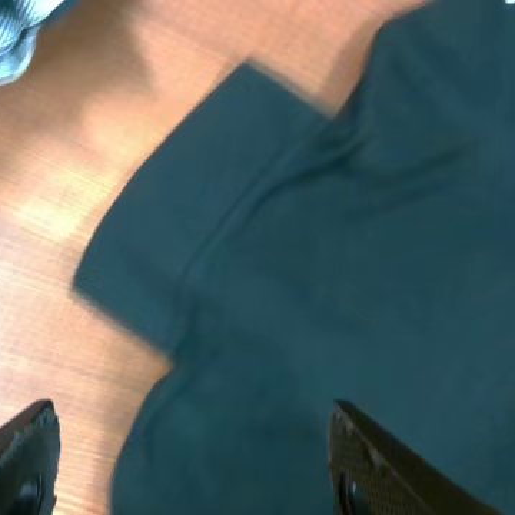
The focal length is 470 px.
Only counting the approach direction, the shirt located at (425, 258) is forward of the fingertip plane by 22.3 cm.
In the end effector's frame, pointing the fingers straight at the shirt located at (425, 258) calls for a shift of 16.2 cm right and 7.1 cm down.
